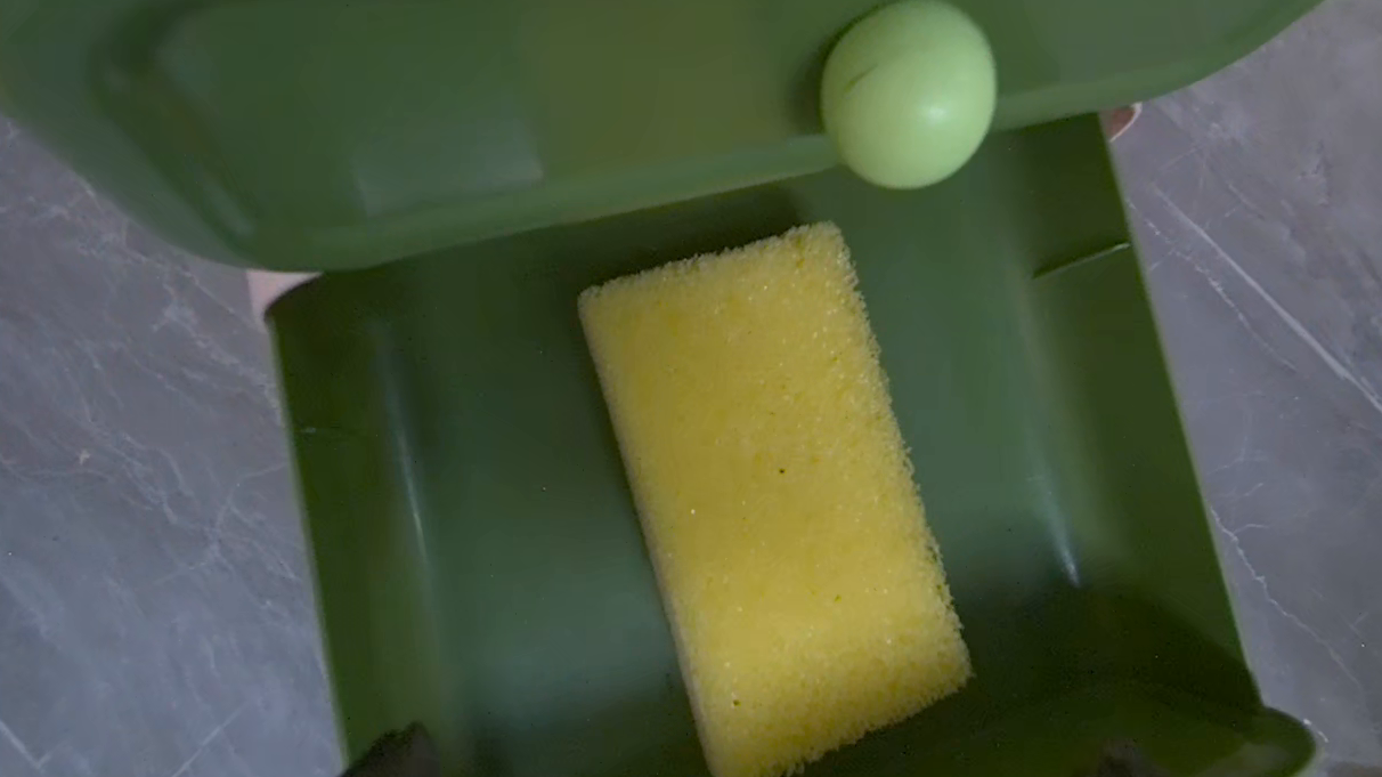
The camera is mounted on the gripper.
width across the yellow sponge located at (x=728, y=342)	67 millimetres
the light green knob measured width	23 millimetres
